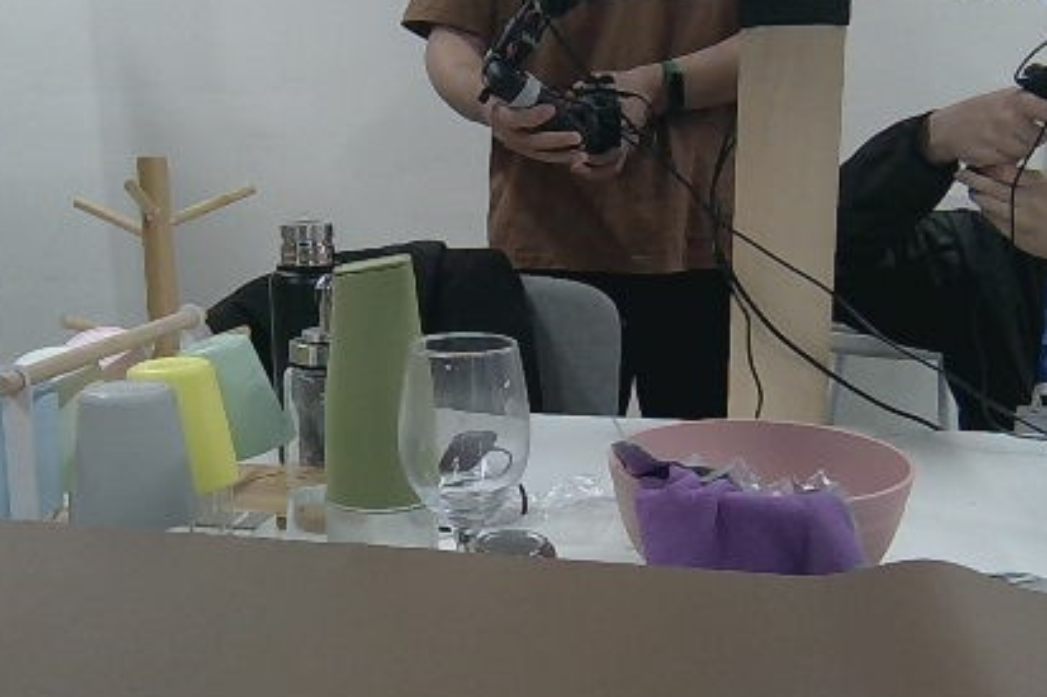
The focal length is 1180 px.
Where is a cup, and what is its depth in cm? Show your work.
Pixel: (130, 467)
Endpoints: (77, 454), (186, 454)
Size in the image = 186 − 77 = 109 px
Actual size ≈ 6.3 cm
Distance from the camera = focal length × actual size / size in the image = 1180 × 6.3 / 109 = 68.2 cm
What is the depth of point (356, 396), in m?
0.707
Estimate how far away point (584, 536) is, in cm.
90.7
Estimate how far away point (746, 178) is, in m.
1.109
